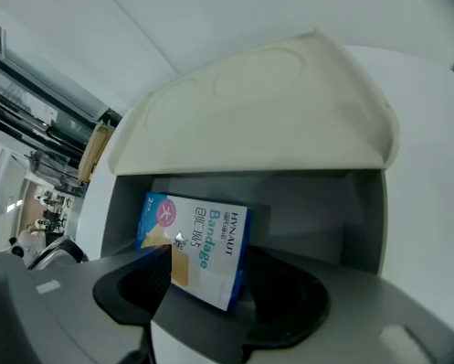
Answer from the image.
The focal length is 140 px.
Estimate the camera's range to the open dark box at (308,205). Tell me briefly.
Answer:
That's 10.6cm.
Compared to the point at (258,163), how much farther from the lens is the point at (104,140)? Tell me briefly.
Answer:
Around 37.6cm, I think.
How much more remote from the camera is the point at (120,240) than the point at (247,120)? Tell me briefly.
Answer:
The point at (120,240) sits 5.8cm further back.
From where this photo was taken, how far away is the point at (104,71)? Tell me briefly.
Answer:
That's 29.5cm.
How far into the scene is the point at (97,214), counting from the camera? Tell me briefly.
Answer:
Roughly 27.1cm.
